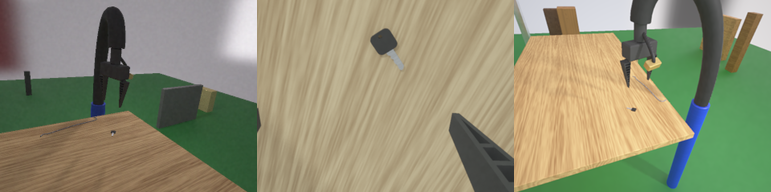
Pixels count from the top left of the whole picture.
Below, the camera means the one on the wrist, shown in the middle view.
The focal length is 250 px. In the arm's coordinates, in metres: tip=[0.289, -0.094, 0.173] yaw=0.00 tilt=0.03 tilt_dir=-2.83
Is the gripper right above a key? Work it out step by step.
Key: at (386, 45)
Going straight down, the gripper lands at: (363, 42)
Error right in the picture ≈ 0.023 m
Error up in the picture ≈ -0.002 m
Picture right, in the arm's axes = (cos(yaw), sin(yaw)) = (cos(0.00), sin(0.00)) = (1.000, 0.000)
Picture up, in the arm's axes = (-sin(yaw), cos(yaw)) = (0.000, 1.000)
Move = error right × picture right + error up × picture up = 0.023 × (1.000, 0.000) + (-0.002) × (0.000, 1.000) = (0.023, -0.002) m
Goal = tip + move = (0.289, -0.094) + (0.023, -0.002) = (0.312, -0.096) m
Length of the move = √(0.023² + (-0.002)²) = 0.023 m
Lined up (within 0.02 m)? 0.023 ≥ 0.02, so no
